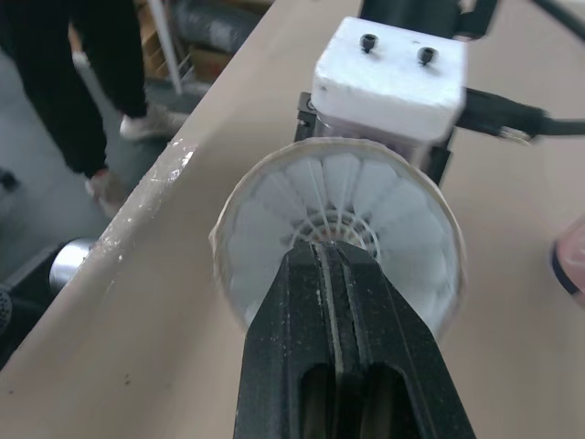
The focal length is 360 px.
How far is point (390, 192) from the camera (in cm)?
11.1
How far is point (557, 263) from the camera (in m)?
0.25
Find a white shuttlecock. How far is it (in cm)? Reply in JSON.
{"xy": [322, 189], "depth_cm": 11.6}
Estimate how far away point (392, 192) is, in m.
0.11
